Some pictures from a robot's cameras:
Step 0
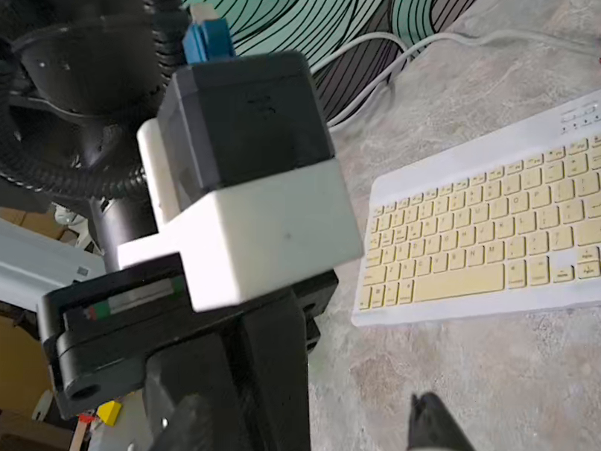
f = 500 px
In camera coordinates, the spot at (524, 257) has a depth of 359 millimeters.
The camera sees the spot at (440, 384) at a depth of 377 millimeters.
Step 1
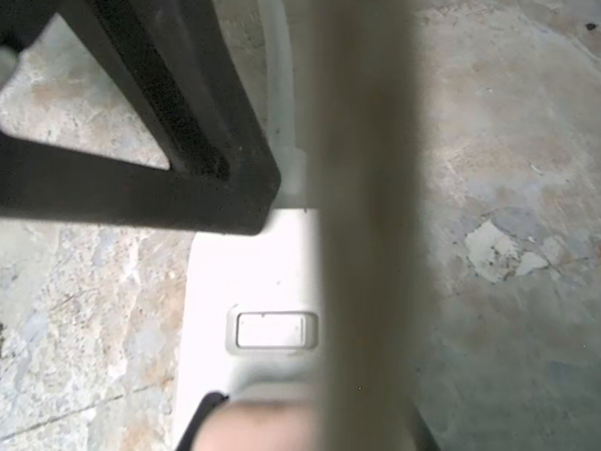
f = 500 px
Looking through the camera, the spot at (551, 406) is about 128 millimeters away.
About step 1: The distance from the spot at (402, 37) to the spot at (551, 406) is 100 millimeters.
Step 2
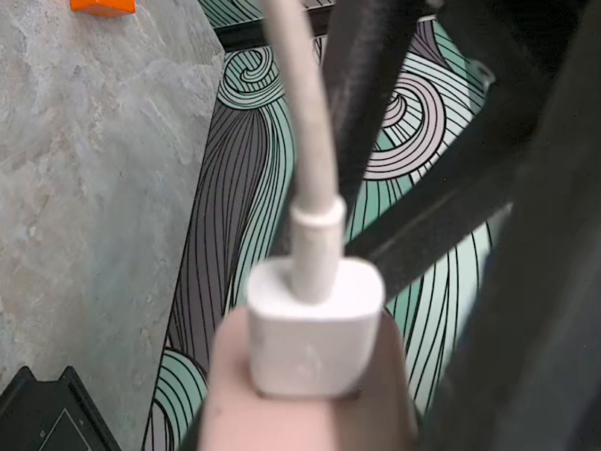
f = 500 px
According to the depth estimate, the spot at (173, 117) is 597 millimeters from the camera.
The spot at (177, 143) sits 605 millimeters from the camera.
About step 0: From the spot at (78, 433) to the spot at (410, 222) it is 648 millimeters.
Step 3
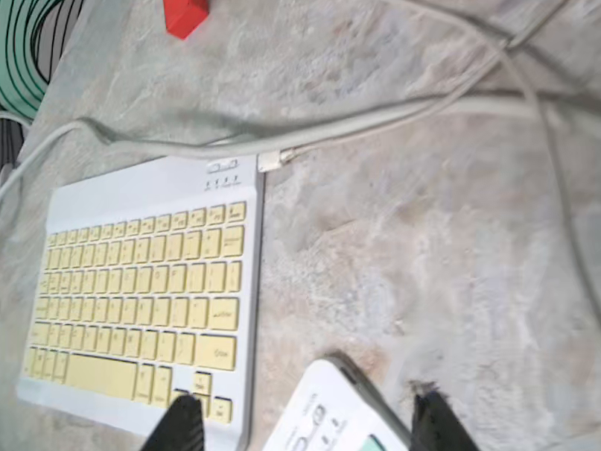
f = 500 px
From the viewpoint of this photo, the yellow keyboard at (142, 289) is 306 millimeters away.
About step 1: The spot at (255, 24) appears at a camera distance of 151 millimeters.
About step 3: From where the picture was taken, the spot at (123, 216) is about 333 millimeters away.
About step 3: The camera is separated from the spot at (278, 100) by 258 millimeters.
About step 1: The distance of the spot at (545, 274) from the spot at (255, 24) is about 106 millimeters.
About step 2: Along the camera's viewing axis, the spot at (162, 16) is 578 millimeters out.
